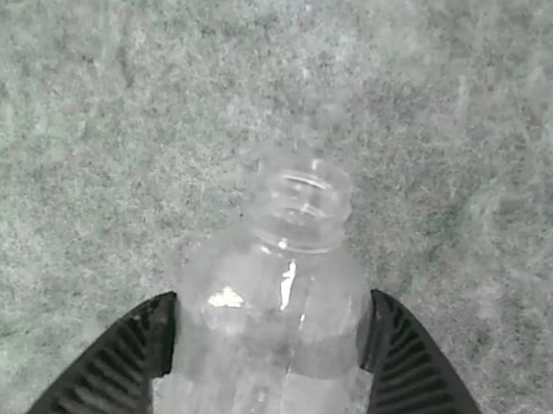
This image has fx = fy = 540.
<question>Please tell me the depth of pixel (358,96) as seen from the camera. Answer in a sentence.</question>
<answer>Pixel (358,96) has a depth from the camera of 156 millimetres.</answer>
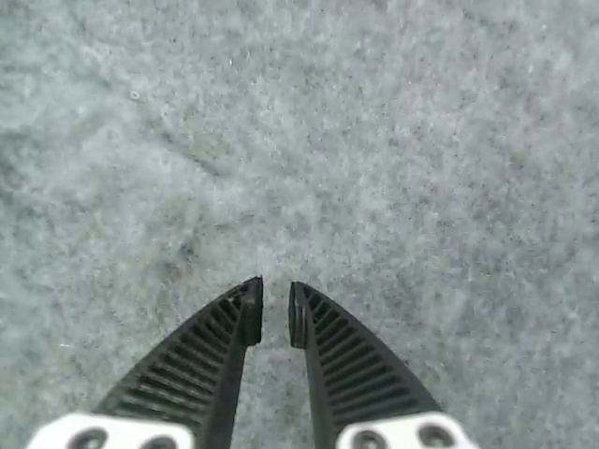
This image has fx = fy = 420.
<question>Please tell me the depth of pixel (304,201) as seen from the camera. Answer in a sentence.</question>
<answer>Pixel (304,201) has a depth from the camera of 141 millimetres.</answer>
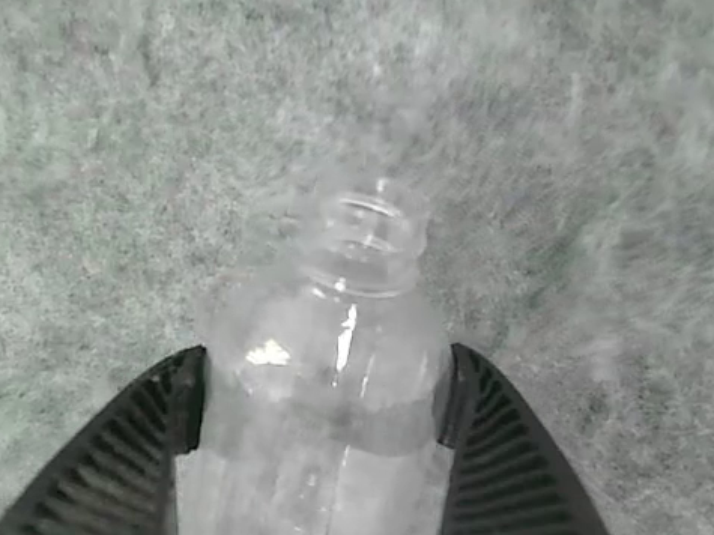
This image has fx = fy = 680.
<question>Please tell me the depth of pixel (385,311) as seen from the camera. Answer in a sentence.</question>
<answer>Pixel (385,311) has a depth from the camera of 142 millimetres.</answer>
